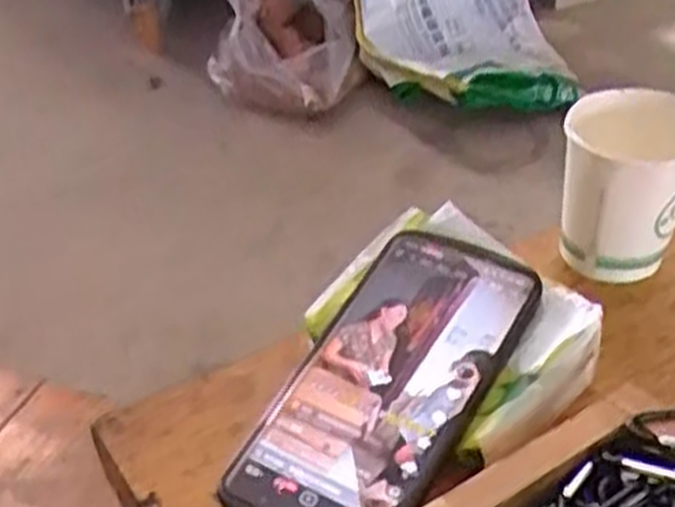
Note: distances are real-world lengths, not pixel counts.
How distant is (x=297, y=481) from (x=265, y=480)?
0.043ft

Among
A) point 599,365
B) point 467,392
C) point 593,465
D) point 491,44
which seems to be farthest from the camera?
point 491,44

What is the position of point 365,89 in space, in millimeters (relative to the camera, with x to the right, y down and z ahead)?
(53, -315, 1833)

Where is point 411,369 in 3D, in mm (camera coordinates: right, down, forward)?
(33, 52, 417)

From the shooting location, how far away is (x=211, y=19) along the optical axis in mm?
2408

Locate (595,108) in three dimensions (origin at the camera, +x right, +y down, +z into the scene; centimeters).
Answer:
(13.2, -7.4, 49.6)

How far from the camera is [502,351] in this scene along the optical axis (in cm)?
42.0

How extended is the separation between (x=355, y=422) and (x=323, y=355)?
0.038m

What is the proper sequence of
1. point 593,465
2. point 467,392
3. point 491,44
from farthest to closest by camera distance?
point 491,44 → point 467,392 → point 593,465

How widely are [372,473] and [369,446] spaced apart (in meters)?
0.013

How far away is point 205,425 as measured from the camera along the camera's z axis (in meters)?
0.430

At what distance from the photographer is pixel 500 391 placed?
0.411 m

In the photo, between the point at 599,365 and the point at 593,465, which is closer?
the point at 593,465

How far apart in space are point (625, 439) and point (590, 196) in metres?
0.150

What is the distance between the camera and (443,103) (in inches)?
71.57

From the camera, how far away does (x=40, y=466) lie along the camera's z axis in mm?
661

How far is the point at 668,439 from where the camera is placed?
36.4cm

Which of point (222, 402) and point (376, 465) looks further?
point (222, 402)

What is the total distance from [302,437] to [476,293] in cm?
10.8

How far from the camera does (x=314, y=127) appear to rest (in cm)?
176.8

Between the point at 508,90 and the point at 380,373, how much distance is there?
1432 millimetres

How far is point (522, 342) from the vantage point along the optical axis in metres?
0.425

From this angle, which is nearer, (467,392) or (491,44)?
(467,392)
